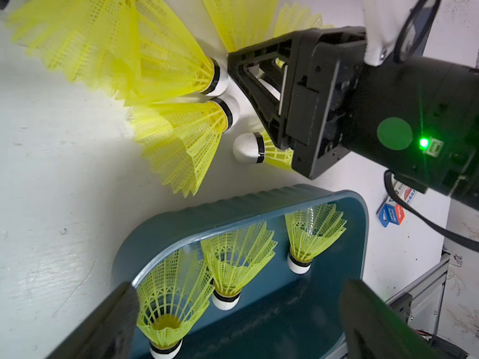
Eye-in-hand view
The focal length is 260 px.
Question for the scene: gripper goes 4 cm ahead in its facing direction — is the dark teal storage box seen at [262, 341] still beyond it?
yes
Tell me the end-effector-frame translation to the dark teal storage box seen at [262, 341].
right by 1.9 cm, down by 20.0 cm and forward by 9.1 cm
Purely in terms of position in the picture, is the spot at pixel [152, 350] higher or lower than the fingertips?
lower
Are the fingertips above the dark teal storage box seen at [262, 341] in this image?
yes
